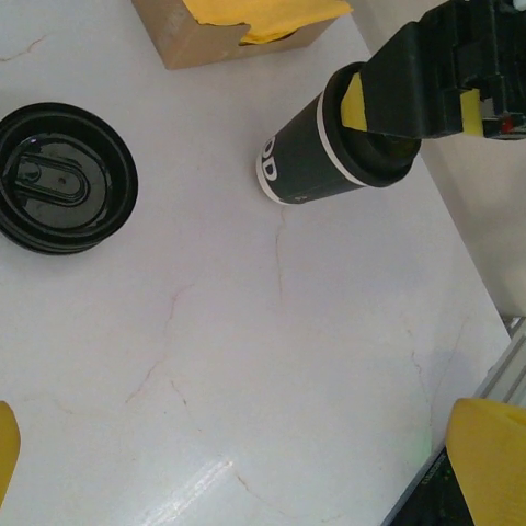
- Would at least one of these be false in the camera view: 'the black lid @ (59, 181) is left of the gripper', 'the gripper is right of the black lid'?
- no
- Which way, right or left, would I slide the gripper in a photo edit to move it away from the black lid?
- right
